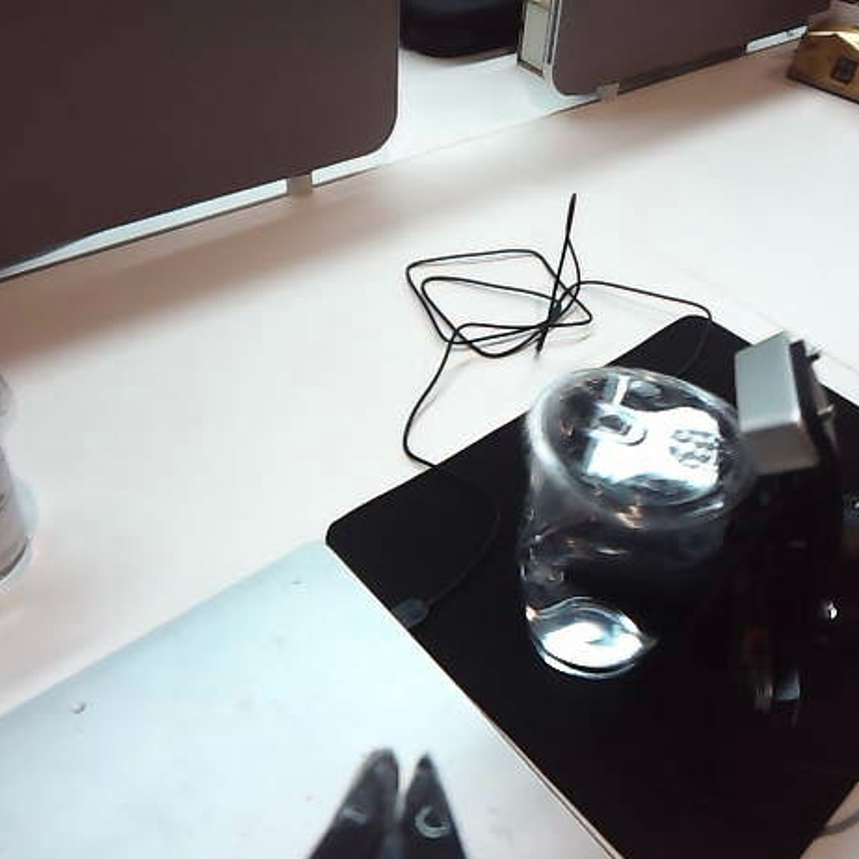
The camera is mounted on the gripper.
Question: Need to know: does aligning with the cup @ (620, 540) require a leftward move of the jaws? (Y/N)
Answer: N.

Question: Need to know: does aligning with the laptop lid @ (155, 763) require a leftward move of the jaws? (Y/N)
Answer: Y.

Question: Along the tool's pointing axis, how far past the tip is the laptop lid @ (155, 763)? Answer in a sentence.
Answer: The remaining forward travel before the fingers are even with the laptop lid @ (155, 763) is 190 millimeters.

Question: gripper pushed 90 millimeters where it points... still short of the cup @ (620, 540)? (Y/N)
Answer: Y.

